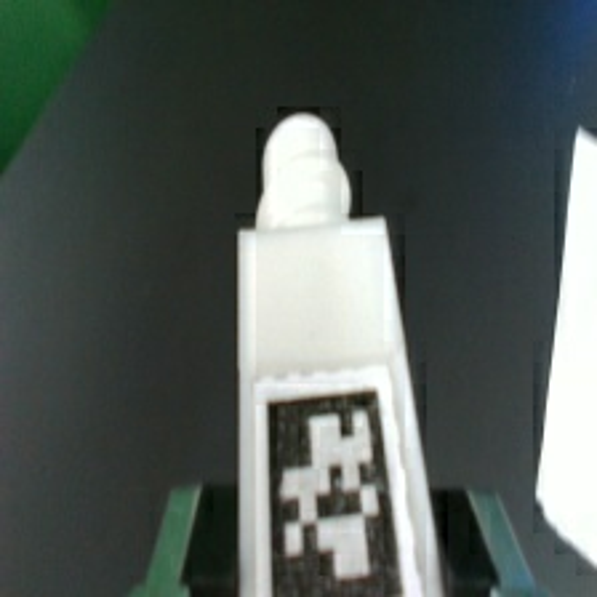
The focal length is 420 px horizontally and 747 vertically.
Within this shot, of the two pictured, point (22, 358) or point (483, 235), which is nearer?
point (22, 358)

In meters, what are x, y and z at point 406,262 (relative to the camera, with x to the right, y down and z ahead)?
(0.054, -0.009, 0.218)

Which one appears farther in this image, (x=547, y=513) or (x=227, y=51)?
(x=227, y=51)

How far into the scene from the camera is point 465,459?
0.613 feet

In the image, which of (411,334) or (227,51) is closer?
(411,334)

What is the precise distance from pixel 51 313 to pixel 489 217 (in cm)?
22.2

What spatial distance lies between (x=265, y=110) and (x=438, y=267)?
109 mm

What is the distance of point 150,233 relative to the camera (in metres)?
0.211

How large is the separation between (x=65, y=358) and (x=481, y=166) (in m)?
0.223

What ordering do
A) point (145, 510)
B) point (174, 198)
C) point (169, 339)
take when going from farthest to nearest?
point (174, 198) > point (169, 339) > point (145, 510)

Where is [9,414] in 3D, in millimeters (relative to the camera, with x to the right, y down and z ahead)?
(-123, 28, 176)

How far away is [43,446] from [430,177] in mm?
203

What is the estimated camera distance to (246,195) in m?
0.223

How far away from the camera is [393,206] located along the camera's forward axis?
228mm

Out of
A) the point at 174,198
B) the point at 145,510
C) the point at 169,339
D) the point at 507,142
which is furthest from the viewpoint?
the point at 507,142

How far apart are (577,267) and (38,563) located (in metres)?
0.264

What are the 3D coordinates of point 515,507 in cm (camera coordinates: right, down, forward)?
(9.1, 5.2, 18.2)

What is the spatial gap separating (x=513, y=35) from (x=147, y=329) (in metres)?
0.254

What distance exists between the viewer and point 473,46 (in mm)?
276

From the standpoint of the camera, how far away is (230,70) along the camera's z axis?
0.251 meters

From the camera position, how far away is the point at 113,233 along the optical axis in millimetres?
209

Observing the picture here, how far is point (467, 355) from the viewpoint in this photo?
20.3cm

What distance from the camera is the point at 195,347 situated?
193 mm
